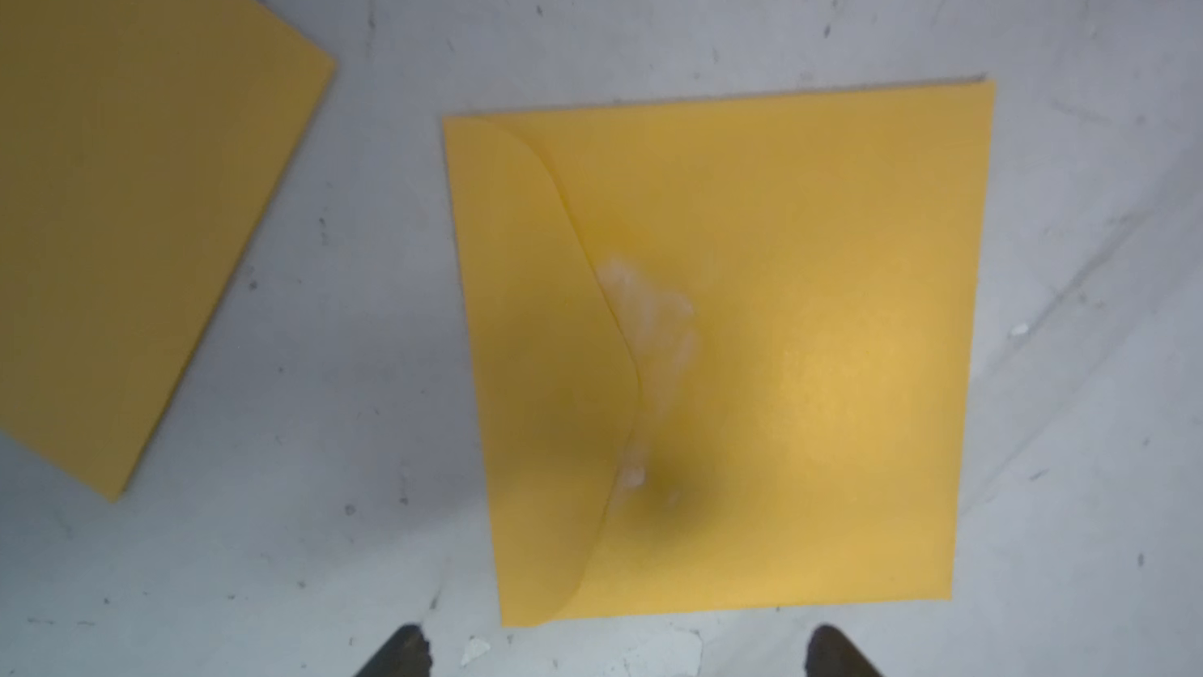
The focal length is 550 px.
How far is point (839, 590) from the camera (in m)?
0.13
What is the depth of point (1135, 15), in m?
0.11
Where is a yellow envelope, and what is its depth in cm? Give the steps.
Position in the image: (716, 358)
Edge pixels: (718, 101), (752, 607)
Size in the image = √((752 - 718)² + (607 - 101)²) = 507 px
Actual size ≈ 11.0 cm
Distance = focal length · actual size / size in the image = 550 · 11.0 / 507 = 11.9 cm
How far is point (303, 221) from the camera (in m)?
0.12
